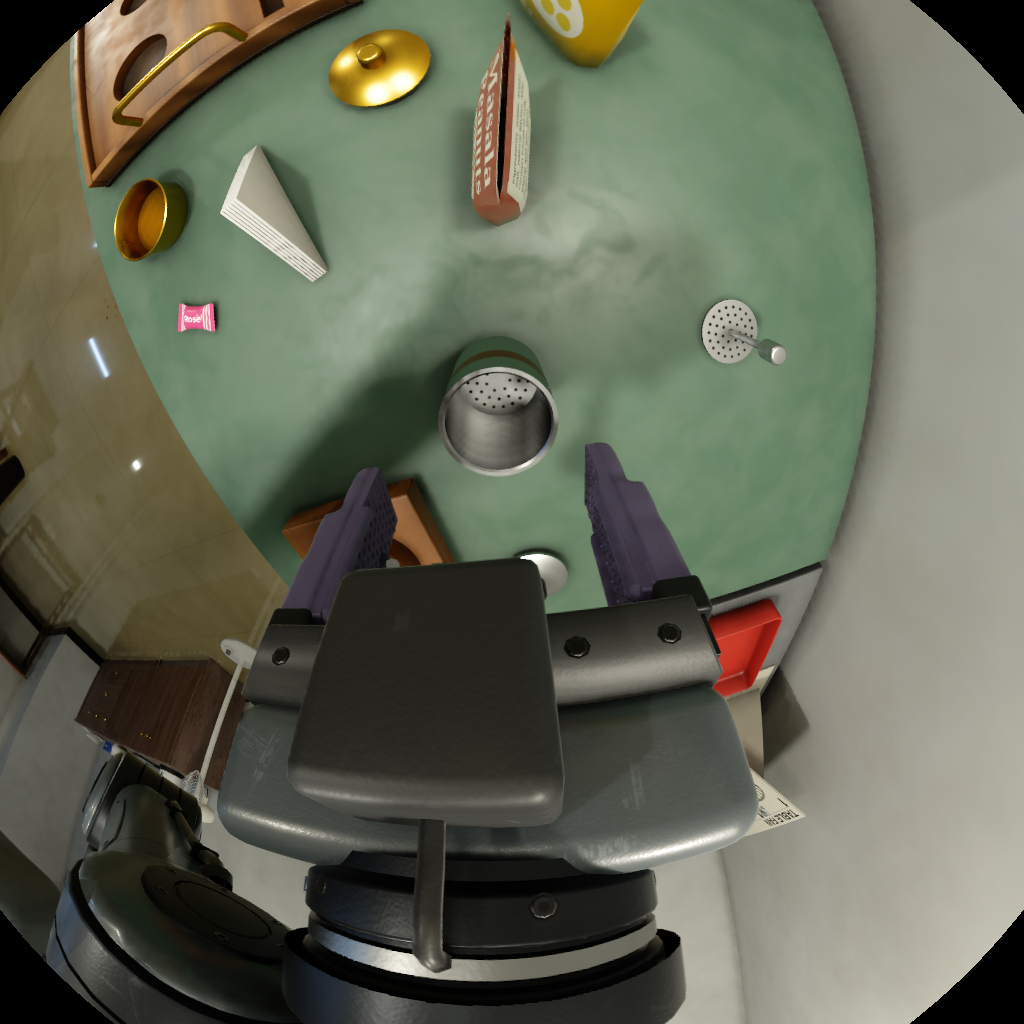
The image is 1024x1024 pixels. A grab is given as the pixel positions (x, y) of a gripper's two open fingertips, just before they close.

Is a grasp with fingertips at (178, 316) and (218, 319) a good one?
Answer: No

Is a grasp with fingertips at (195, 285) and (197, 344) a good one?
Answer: Yes

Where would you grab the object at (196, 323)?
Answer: [[197, 344], [198, 290]]

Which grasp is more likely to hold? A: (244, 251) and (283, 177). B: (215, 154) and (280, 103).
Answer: A

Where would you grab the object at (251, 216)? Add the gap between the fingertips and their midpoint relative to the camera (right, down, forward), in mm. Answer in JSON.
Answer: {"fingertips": [[229, 236], [293, 177]], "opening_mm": 51, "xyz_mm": [-138, -166, 135]}

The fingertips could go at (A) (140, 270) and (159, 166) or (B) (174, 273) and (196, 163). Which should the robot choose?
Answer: A

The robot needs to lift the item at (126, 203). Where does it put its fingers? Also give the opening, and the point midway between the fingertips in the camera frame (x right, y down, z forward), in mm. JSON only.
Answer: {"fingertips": [[155, 270], [172, 165]], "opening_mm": 81, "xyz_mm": [-246, -207, 136]}

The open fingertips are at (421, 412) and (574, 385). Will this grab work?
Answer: Yes

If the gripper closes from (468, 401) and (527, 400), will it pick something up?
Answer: No

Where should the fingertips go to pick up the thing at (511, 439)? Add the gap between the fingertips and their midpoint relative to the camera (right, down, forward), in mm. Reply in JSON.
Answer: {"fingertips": [[425, 403], [570, 401]], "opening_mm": 78, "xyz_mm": [-7, -59, 201]}

